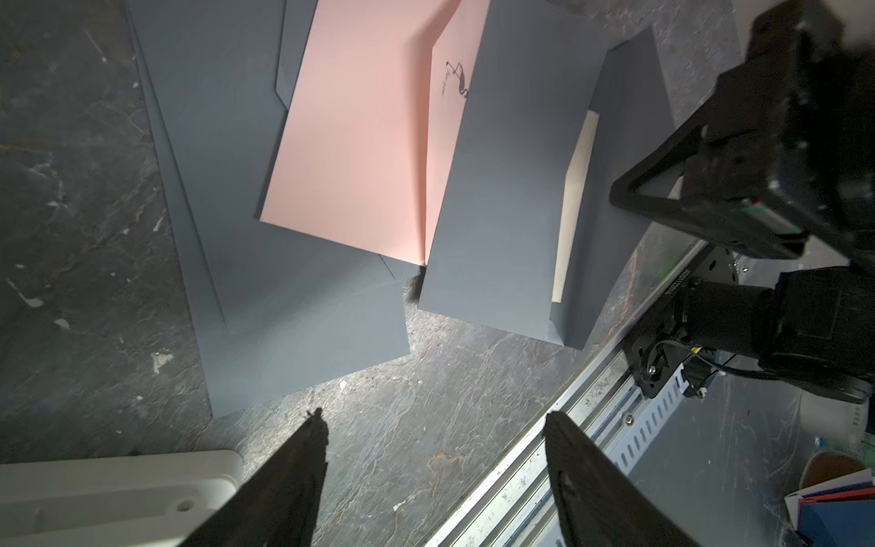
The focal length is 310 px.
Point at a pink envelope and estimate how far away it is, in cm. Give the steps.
Position in the image: (351, 142)
Endpoints: (294, 90), (458, 133)
Apparent span = √((458 − 294)² + (133 − 90)²) = 170 px
Real span ≈ 10.0 cm
Depth = focal length × real span ÷ apparent span = 310 × 10.0 ÷ 170 = 18.2 cm
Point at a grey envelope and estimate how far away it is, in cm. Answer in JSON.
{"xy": [512, 188], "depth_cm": 22.5}
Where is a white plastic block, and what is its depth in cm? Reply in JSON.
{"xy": [118, 487], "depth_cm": 12.8}
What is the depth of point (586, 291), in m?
0.233
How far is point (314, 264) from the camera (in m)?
0.176
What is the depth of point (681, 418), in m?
0.345
